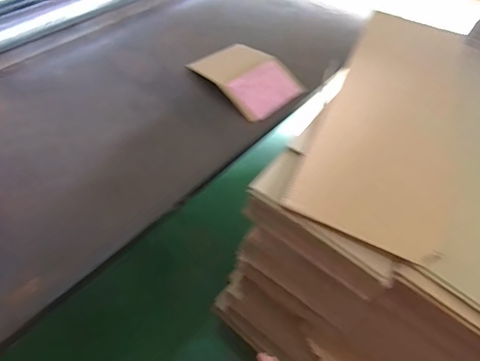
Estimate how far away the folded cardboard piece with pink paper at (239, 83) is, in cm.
120.0
